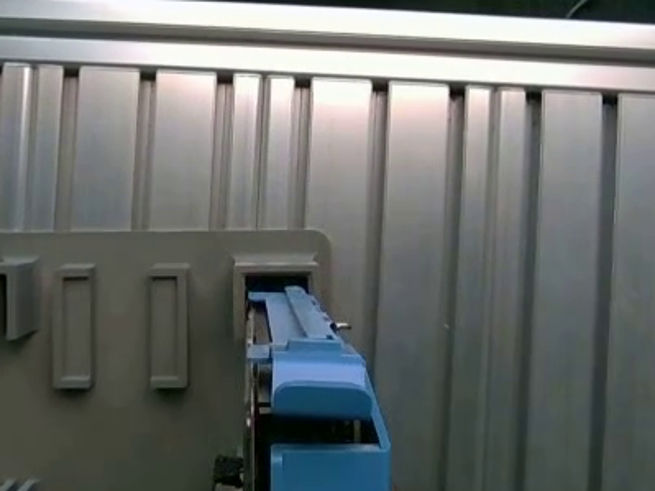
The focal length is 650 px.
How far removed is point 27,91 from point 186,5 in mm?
93

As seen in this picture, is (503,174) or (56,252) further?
(503,174)

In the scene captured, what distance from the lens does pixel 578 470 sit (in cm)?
35.2

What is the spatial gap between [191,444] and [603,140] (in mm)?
262

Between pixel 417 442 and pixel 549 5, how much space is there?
106.3cm

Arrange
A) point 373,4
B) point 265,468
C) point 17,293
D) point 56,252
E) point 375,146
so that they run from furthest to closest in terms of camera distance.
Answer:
point 373,4 > point 375,146 > point 56,252 > point 17,293 > point 265,468

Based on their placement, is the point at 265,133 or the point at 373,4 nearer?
the point at 265,133

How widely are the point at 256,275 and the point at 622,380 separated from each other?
0.655 feet

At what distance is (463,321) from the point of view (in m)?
0.343

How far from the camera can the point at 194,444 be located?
1.065ft

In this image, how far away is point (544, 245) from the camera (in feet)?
1.132

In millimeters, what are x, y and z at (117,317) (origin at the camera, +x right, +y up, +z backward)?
(-105, -36, -317)

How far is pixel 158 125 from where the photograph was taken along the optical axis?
0.323 metres

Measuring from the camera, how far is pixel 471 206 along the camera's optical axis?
1.119 feet

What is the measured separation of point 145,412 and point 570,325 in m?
0.220

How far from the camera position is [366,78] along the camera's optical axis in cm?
33.3

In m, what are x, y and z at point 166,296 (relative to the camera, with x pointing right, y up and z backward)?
(-0.079, -0.025, -0.314)

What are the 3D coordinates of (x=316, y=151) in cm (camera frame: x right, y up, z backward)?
(-0.6, 4.8, -33.2)

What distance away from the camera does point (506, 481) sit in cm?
34.9

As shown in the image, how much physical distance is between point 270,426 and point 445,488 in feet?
0.850

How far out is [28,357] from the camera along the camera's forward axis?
12.41 inches

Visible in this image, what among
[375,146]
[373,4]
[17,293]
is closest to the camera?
[17,293]

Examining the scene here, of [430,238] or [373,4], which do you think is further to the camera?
[373,4]
